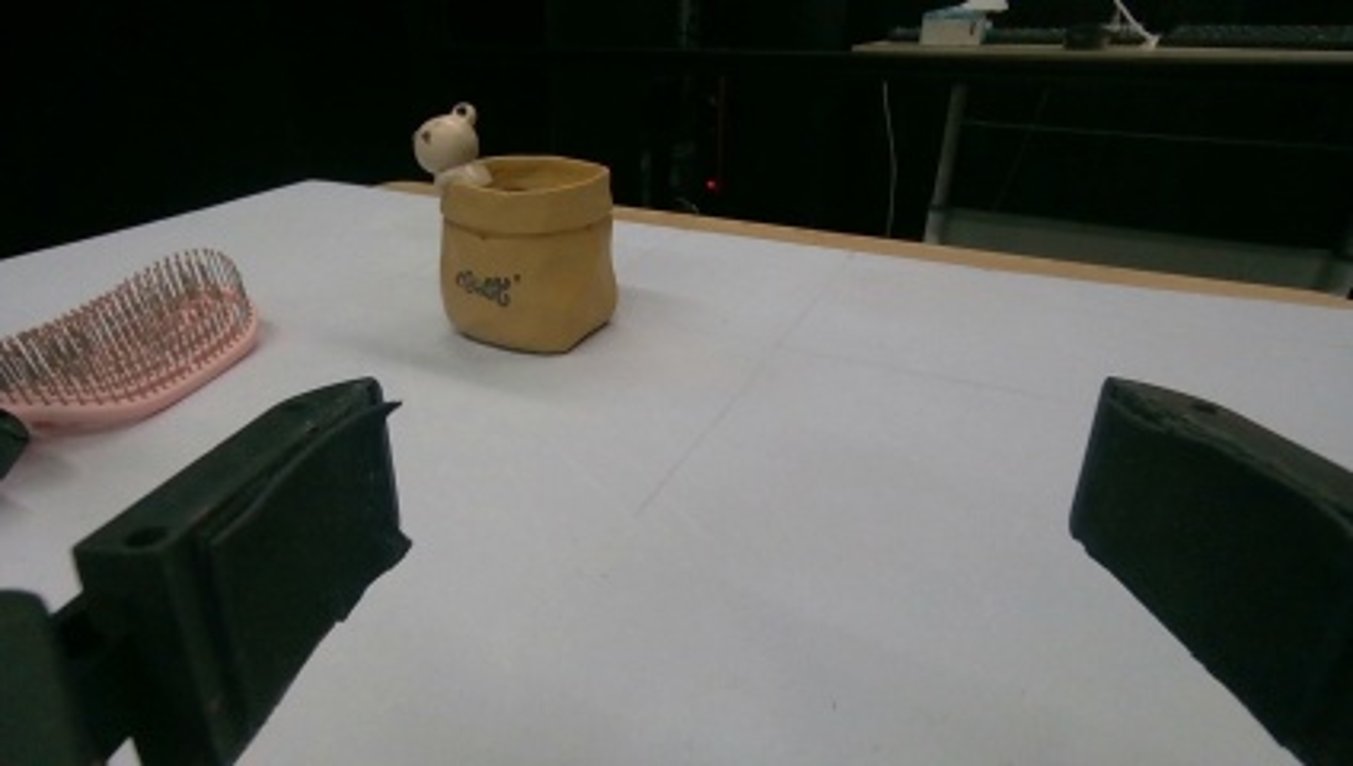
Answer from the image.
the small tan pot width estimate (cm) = 8
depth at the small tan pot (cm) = 31
